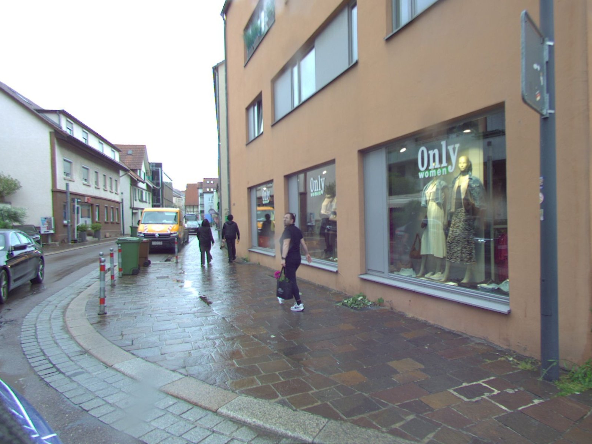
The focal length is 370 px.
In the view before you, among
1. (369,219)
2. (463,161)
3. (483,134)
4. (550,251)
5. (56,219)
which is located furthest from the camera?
(56,219)

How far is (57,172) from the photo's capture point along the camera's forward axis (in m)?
24.8

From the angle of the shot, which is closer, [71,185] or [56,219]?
[56,219]

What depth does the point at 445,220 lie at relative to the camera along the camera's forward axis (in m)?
5.56

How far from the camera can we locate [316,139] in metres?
8.20

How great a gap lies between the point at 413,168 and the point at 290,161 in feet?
13.1

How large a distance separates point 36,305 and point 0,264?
1.22m

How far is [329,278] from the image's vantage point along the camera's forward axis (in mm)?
7800

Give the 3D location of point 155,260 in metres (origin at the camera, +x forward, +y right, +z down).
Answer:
(16.05, -5.97, 1.61)

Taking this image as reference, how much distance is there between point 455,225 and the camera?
18.1ft

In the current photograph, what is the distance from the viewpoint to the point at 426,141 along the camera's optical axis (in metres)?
5.59

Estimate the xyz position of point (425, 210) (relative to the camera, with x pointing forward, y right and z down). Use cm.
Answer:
(635, 227, -20)

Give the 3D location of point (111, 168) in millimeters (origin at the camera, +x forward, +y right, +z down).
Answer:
(37037, -18035, -5075)

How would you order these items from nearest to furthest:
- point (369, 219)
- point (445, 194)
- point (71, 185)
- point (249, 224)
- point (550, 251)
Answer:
point (550, 251) < point (445, 194) < point (369, 219) < point (249, 224) < point (71, 185)

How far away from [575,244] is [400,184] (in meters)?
3.57

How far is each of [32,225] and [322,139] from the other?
2390 centimetres

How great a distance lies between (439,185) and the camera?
560 cm

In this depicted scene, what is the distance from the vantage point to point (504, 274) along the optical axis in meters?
5.35

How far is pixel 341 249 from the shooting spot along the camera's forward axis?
7221 millimetres

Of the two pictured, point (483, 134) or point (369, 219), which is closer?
point (483, 134)

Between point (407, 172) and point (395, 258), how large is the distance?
1.56 metres

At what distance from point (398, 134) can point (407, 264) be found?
230 cm

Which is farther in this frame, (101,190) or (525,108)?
(101,190)
